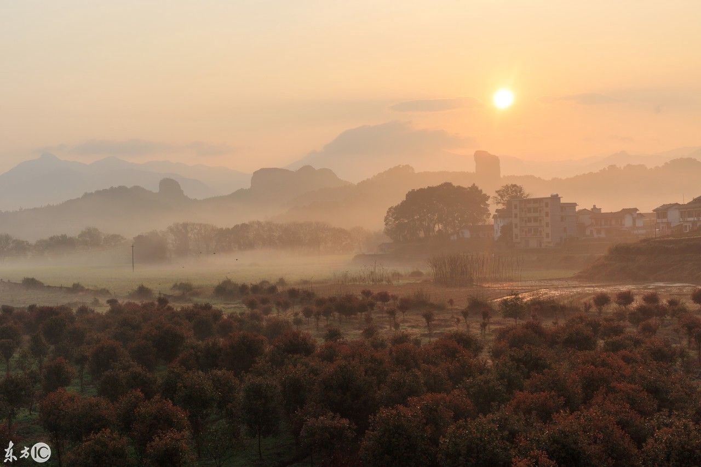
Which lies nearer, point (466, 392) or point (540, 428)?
point (540, 428)

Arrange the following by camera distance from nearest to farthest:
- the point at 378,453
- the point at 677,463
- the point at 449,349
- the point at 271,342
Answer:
the point at 677,463
the point at 378,453
the point at 449,349
the point at 271,342

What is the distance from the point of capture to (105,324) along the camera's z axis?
5406 cm

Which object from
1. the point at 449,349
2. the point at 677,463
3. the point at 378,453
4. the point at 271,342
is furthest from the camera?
the point at 271,342

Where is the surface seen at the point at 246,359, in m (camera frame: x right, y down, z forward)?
(-6.70, 8.15, 39.22)

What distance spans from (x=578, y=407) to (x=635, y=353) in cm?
947

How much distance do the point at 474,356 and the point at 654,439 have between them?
56.6 feet

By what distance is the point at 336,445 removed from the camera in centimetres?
2569

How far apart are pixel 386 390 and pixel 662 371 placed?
1437 cm

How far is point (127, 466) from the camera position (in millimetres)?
23078

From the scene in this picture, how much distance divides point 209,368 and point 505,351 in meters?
18.5

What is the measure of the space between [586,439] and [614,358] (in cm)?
1314

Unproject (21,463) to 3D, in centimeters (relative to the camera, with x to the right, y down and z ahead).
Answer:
(-1451, 1012, 2673)

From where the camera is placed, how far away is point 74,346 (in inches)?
1836

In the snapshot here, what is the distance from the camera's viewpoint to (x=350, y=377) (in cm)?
2978

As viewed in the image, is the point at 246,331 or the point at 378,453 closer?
the point at 378,453

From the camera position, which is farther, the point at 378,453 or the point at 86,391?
the point at 86,391

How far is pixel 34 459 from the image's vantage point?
89.5 feet

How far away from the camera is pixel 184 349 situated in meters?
41.8

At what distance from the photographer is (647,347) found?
119 ft

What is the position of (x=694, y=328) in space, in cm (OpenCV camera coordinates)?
(2340, 646, 4128)

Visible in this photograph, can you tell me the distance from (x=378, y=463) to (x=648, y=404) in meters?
12.2

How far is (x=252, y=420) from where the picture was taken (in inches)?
1137
